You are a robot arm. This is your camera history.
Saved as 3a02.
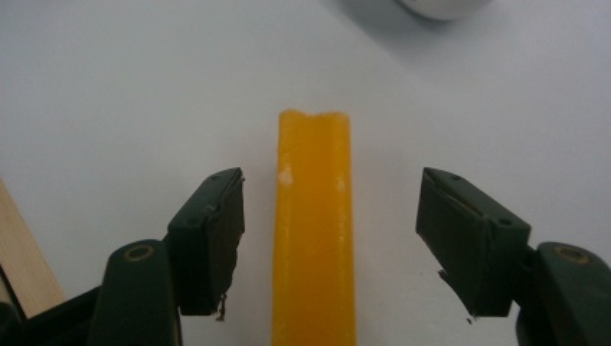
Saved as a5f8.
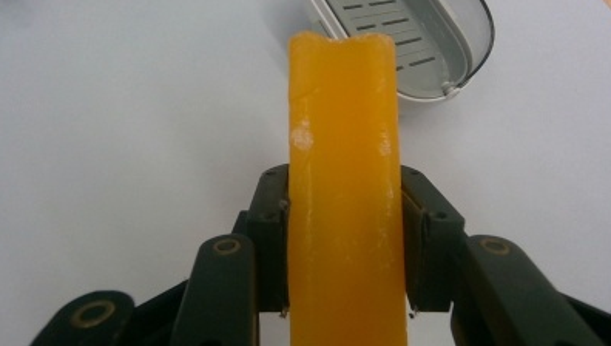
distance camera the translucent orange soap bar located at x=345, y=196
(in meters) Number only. 0.085
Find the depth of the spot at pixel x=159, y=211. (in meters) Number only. 0.206
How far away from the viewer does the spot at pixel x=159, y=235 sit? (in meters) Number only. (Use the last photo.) 0.202
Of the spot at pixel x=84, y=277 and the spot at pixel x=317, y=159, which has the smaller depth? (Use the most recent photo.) spot at pixel x=317, y=159
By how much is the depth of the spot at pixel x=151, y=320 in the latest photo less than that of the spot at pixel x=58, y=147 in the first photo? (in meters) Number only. 0.124
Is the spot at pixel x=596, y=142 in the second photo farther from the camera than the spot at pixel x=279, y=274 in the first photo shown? yes
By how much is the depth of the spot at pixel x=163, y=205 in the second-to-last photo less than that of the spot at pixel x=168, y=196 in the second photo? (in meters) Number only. 0.029
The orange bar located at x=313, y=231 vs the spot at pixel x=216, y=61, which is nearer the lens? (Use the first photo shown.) orange bar located at x=313, y=231
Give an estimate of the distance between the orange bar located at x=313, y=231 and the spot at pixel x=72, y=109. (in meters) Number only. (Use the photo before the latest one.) 0.182
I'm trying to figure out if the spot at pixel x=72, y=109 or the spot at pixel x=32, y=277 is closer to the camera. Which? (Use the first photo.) spot at pixel x=32, y=277
